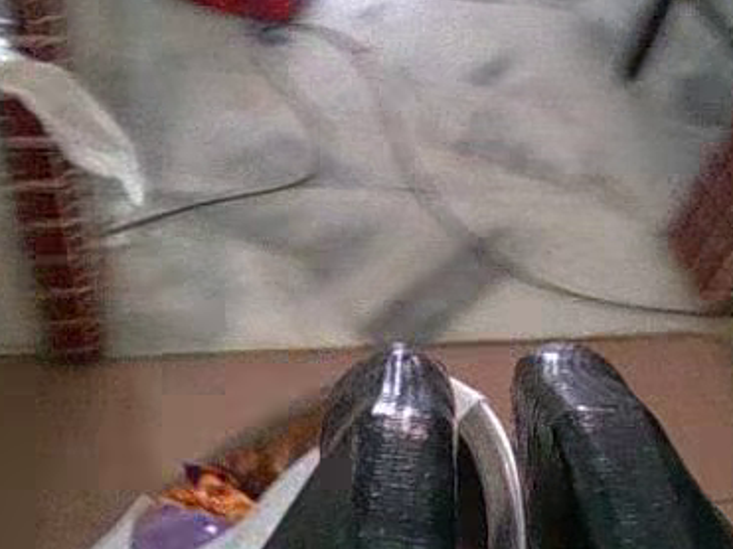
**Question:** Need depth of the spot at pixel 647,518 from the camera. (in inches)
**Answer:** 2.4

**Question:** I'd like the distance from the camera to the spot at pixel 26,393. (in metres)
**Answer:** 0.909

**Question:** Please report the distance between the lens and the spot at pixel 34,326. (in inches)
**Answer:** 35.5

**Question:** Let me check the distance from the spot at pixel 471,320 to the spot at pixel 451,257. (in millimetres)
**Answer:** 114

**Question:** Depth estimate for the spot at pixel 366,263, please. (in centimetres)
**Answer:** 109.8

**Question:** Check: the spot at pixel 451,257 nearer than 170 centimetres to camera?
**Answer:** Yes.

